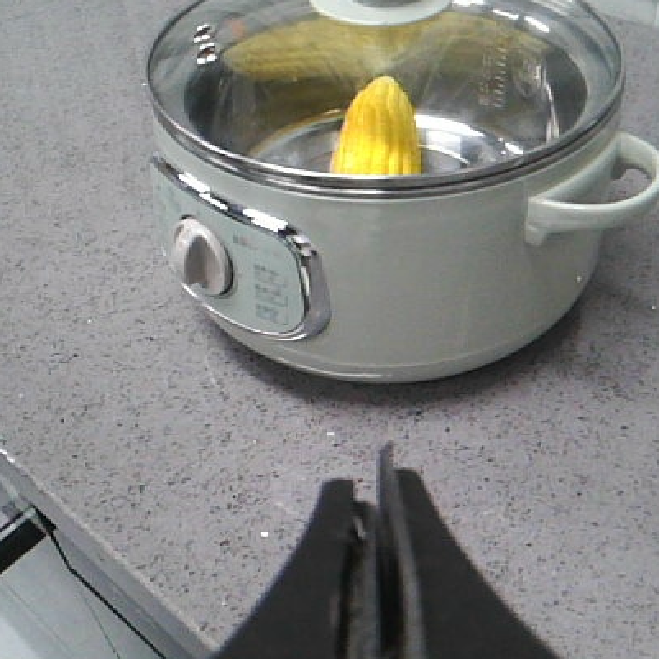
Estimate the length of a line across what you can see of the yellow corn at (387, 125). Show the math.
Actual span: about 4.0 cm
Opposite edges: (342, 128), (414, 124)
Apparent span = sqrt((414 - 342)^2 + (128 - 124)^2) = 72 px
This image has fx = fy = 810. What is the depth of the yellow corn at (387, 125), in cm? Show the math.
Depth = focal length * actual span / apparent span = 810 * 4.0 / 72 = 45.0 cm
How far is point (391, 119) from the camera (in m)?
0.449
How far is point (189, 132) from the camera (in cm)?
35.9
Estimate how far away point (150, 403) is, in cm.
42.8
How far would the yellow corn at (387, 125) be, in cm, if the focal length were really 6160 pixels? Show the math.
Depth = focal length * actual span / apparent span = 6160 * 4.0 / 72 = 342.2 cm
